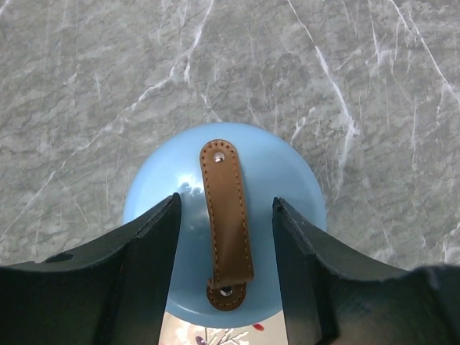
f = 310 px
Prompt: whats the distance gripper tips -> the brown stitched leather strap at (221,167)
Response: Estimated at 18 mm.

